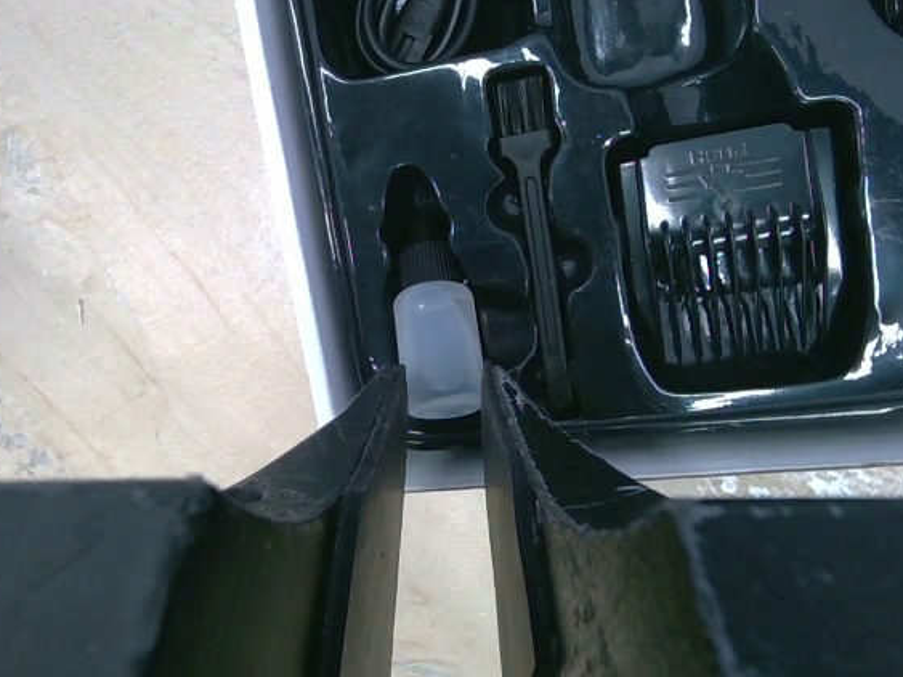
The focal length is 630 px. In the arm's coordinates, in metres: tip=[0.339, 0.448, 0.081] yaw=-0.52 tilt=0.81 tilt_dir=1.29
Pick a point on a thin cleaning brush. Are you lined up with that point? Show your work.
Thin cleaning brush: pixel (522, 98)
Where the gripper would land if lowered straight down: (448, 375)
Error right in the picture ≈ 0.016 m
Error up in the picture ≈ 0.065 m
Picture right, in the arm's axes = (cos(yaw), sin(yaw)) = (cos(-0.52), sin(-0.52)) = (0.868, -0.497)
Picture up, in the arm's axes = (-sin(yaw), cos(yaw)) = (0.497, 0.868)
Move = error right × picture right + error up × picture up = 0.016 × (0.868, -0.497) + 0.065 × (0.497, 0.868) = (0.046, 0.048) m
Goal = tip + move = (0.339, 0.448) + (0.046, 0.048) = (0.385, 0.496) m
Length of the move = √(0.046² + 0.048²) = 0.066 m
Lined up (within 0.02 m)? 0.066 ≥ 0.02, so no
